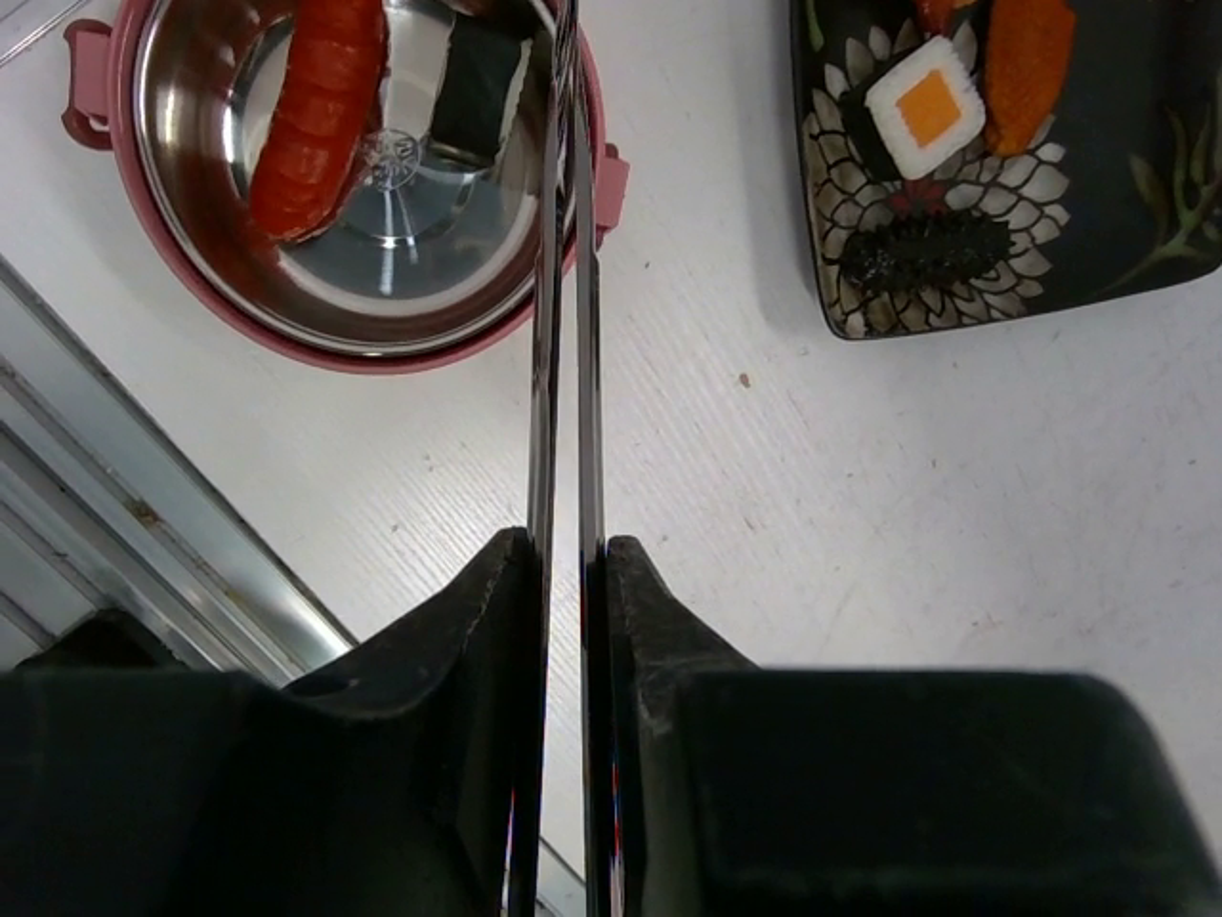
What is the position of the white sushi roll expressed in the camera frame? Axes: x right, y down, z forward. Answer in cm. (12.4, -13.5, 28.0)
